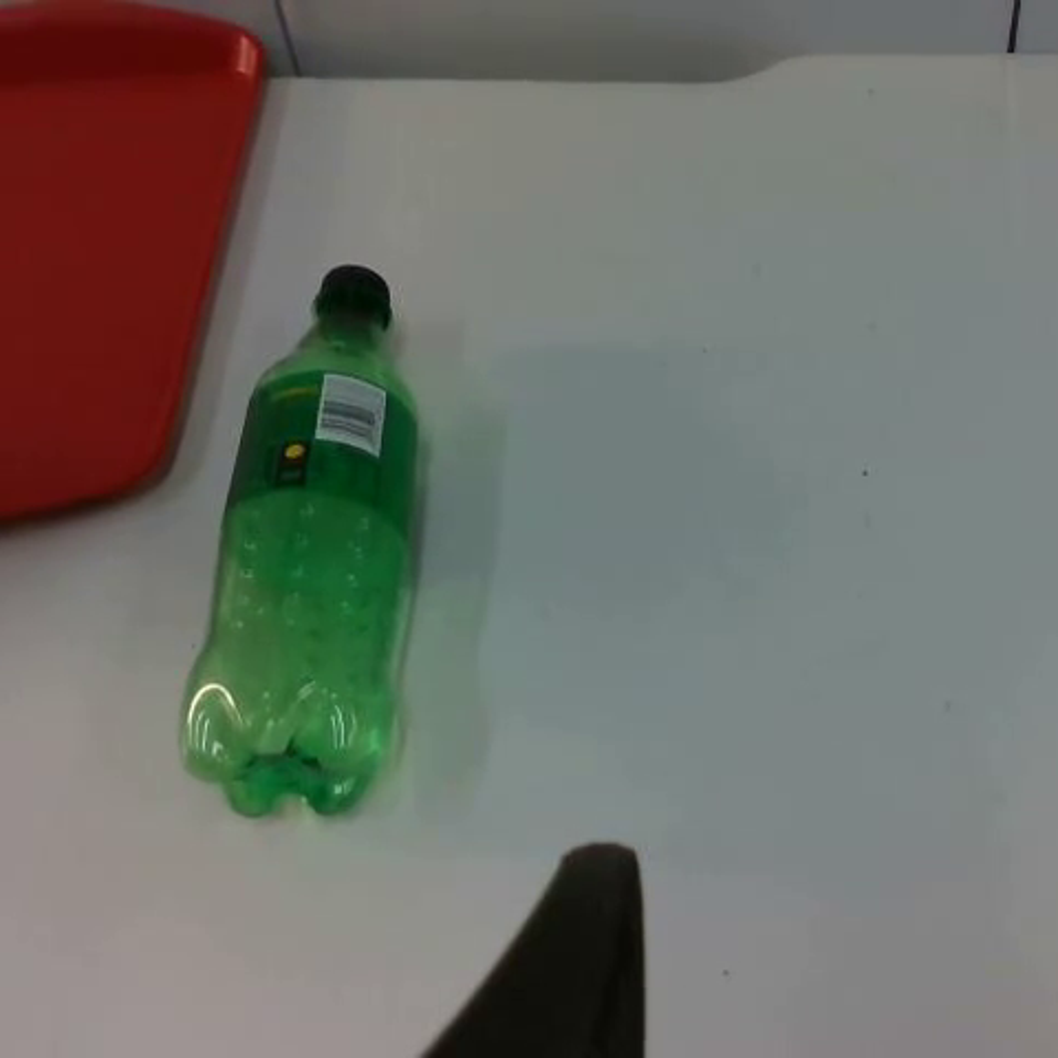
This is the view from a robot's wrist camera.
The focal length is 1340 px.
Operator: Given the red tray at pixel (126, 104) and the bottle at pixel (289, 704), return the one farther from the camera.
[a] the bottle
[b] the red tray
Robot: b
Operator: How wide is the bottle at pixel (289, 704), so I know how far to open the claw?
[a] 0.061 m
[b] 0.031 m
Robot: a
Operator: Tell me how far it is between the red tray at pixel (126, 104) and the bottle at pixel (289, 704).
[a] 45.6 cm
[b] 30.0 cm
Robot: a
